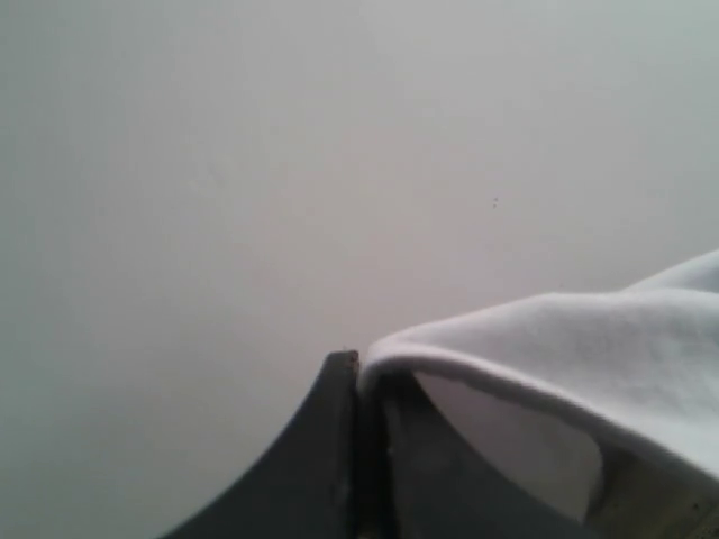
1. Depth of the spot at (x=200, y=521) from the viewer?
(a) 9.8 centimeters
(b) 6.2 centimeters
b
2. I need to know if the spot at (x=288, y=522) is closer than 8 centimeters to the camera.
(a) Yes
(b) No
a
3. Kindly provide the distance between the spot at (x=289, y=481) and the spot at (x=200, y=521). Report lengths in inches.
0.5 inches.
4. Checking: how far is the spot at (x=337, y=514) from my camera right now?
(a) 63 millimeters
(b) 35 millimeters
a
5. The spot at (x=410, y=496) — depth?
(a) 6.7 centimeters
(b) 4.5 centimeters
a
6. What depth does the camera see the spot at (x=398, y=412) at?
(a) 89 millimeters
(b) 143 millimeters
a
